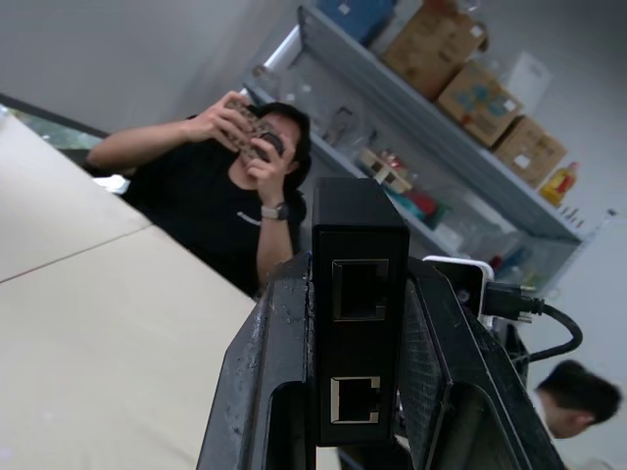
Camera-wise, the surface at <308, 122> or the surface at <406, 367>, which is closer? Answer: the surface at <406, 367>
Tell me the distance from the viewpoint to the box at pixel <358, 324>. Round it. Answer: Looks like 9cm.
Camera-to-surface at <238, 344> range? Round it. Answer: About 7cm from the camera.
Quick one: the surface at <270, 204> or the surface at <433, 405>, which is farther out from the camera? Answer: That would be the surface at <270, 204>.
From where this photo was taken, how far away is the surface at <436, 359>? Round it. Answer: Close to 6cm.
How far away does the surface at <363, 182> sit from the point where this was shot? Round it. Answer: Somewhere near 12cm.
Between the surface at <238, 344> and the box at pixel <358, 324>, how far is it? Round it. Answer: Approximately 3cm.
